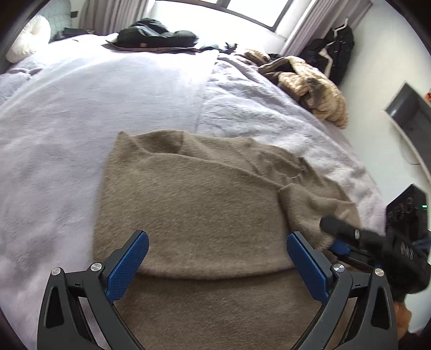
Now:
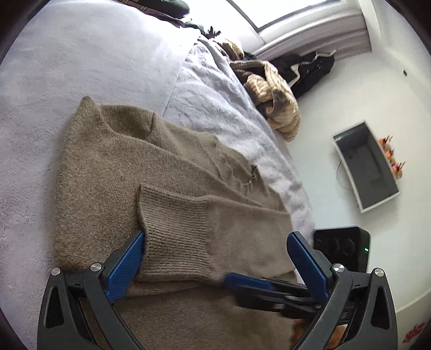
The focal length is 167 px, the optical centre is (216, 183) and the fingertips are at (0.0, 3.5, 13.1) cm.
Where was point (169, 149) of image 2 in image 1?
[200, 156]
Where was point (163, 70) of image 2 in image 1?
[187, 95]
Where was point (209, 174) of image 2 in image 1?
[242, 170]
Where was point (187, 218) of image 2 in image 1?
[216, 210]
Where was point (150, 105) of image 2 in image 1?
[180, 126]
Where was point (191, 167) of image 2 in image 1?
[222, 167]
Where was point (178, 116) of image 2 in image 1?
[210, 128]
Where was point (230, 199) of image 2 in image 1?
[274, 191]
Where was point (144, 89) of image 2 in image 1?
[172, 115]
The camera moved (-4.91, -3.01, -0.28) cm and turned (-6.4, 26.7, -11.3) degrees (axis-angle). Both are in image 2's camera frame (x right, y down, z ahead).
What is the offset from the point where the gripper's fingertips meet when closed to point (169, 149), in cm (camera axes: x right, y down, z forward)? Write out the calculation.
Same point in image 1: (200, 156)
Lens distortion: small
Corrected for the turn = (200, 156) rotated by (6.4, -26.7, 11.3) degrees = (119, 118)
Parallax in x = 119 - 169 = -50 px
Pixels from centre = 119 - 216 = -97 px
Depth = (focal length · move right - pixels from centre · move ahead) / parallax = (167 · (-4.91) - (-97) · (-0.28)) / (-50) = (-819.97 - 27.16) / (-50) = -847.13 / (-50) = 16.9 cm
Right of the camera ≈ -5.0 cm
Down from the camera ≈ -3.7 cm
Offset = (right, down, depth) - fingertips = (-5.0, -3.7, 16.9) - (0.0, 3.5, 13.1) = (-5.0, -7.2, 3.8) cm
Between the fingers? no
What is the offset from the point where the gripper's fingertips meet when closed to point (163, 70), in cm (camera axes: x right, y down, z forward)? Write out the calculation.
Same point in image 1: (187, 95)
Lens distortion: too large to triangulate
Depth by eye ≈ 22.8 cm
Right of the camera ≈ -9.2 cm
Down from the camera ≈ -19.5 cm
Offset = (right, down, depth) - fingertips = (-9.2, -19.5, 22.8) - (0.0, 3.5, 13.1) = (-9.2, -23.0, 9.7) cm
Between the fingers? no
